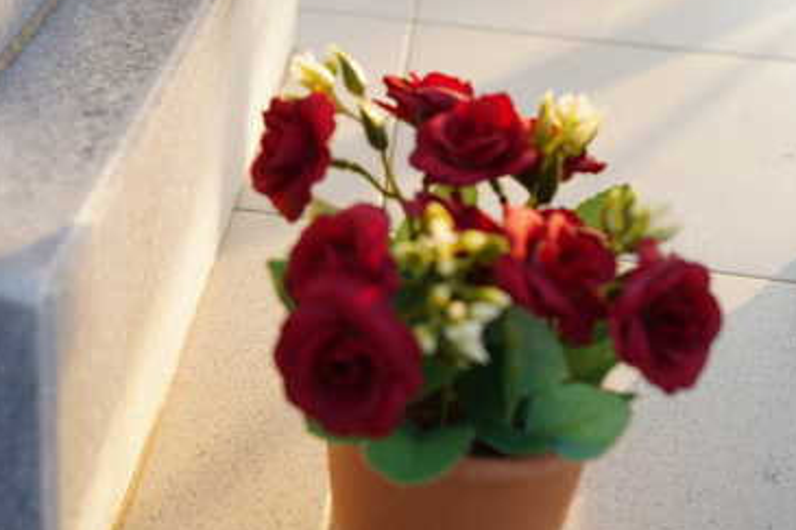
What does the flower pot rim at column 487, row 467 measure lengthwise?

11.7 cm.

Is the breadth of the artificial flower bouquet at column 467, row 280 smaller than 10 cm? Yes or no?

No.

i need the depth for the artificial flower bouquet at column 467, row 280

81.8 cm.

